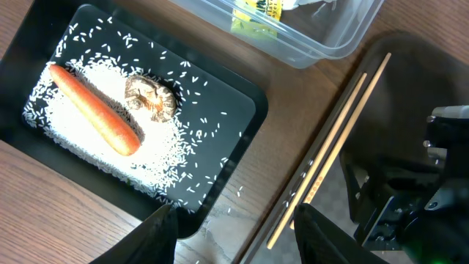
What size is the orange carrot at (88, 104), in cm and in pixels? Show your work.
True span ~ 13.9 cm
Edges: (50, 66), (135, 151)
Span in the image = sqrt((135 - 50)**2 + (151 - 66)**2) = 120 px
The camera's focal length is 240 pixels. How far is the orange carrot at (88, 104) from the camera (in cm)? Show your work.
Depth = focal length * true span / span in the image = 240 * 13.9 / 120 = 27.8 cm
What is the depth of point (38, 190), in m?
0.30
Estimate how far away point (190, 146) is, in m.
0.29
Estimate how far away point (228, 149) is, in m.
0.29
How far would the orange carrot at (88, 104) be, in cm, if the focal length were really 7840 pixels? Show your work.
Depth = focal length * true span / span in the image = 7840 * 13.9 / 120 = 908.1 cm
